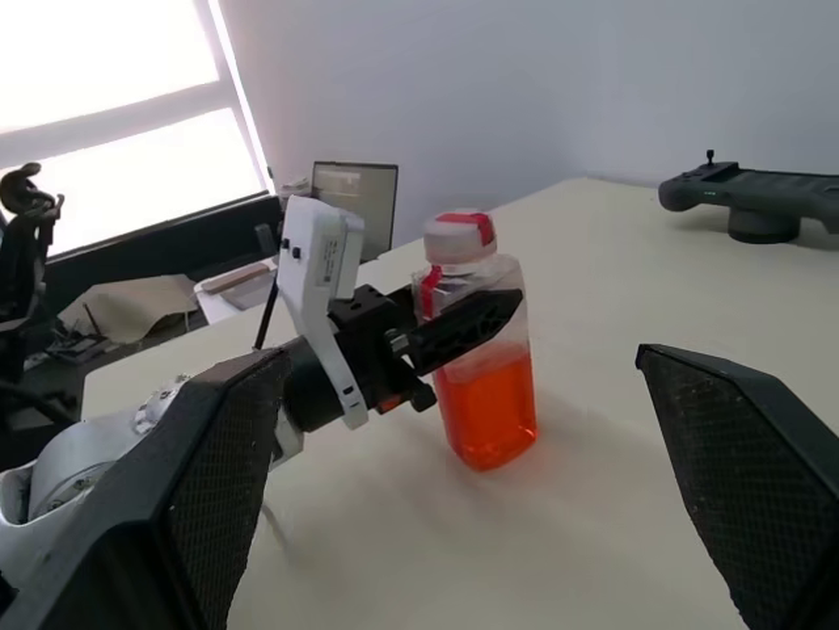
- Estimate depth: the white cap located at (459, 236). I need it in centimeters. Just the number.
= 26.5
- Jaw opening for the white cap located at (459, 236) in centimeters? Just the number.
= 3.6
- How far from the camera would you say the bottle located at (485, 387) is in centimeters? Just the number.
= 30.1
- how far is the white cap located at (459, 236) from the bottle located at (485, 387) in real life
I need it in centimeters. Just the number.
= 9.2
